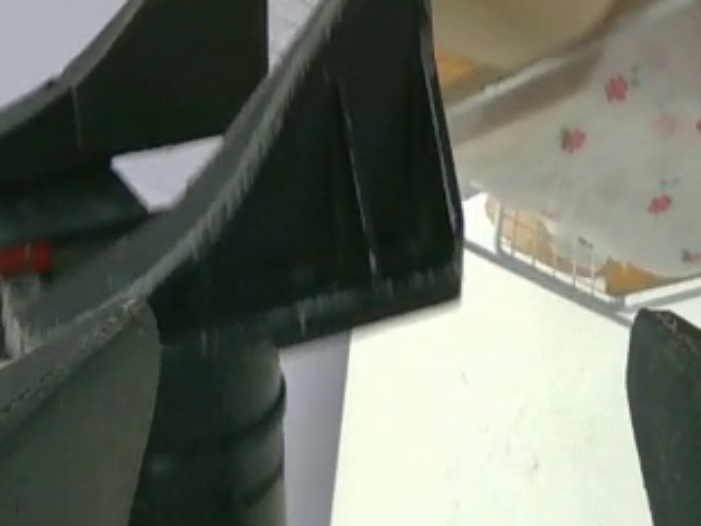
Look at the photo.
Give me the range from the camera to pixel (520, 381). Report lengths in centimeters. Roughly is fine. 84
What is the Euclidean distance between pixel (410, 466) and pixel (231, 81) in centimeters? Roughly is fine. 68
Report the depth value at pixel (231, 81). Report lengths in centimeters. Roughly is fine. 30
Which is nearer to us in this shot, pixel (410, 466) or pixel (151, 498)? pixel (151, 498)
How far do you reckon pixel (657, 267) is from pixel (520, 381) in centimeters? Roughly is fine. 45
Pixel (657, 267) is how far from the camera in centimeters? Roughly is fine. 40
